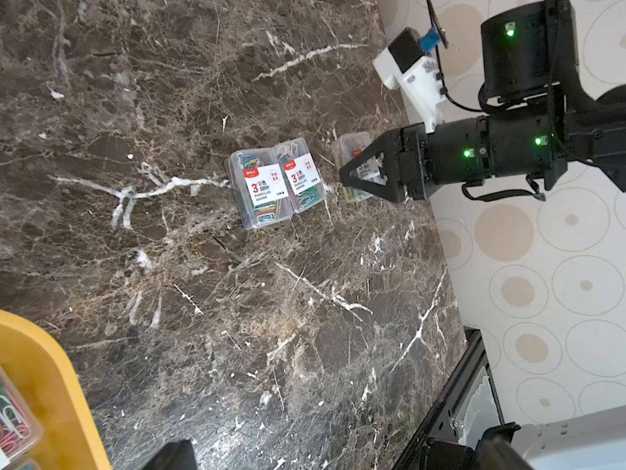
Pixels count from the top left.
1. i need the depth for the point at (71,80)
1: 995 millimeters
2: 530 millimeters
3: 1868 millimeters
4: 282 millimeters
4
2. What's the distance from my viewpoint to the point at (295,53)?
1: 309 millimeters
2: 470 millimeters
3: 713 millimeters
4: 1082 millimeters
2
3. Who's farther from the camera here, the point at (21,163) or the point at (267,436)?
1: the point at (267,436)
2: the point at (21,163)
1
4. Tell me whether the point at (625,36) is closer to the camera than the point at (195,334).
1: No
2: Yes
1
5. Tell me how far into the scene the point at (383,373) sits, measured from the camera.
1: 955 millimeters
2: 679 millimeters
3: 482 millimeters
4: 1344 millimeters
3
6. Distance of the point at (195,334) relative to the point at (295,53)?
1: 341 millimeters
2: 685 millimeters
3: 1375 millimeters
1
